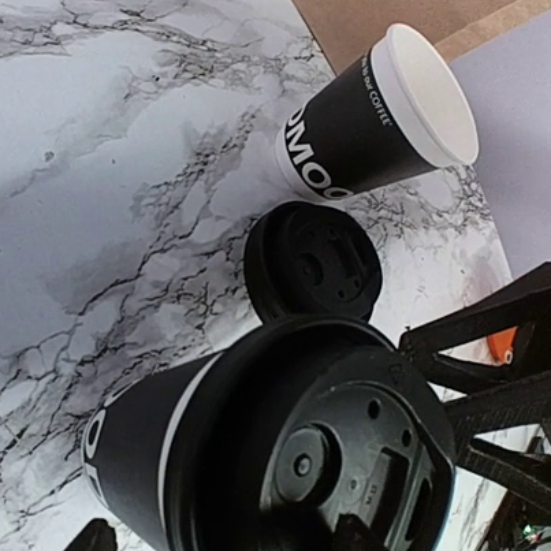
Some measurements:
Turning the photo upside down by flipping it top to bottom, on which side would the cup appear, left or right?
Right

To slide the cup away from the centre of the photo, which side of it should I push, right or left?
Left

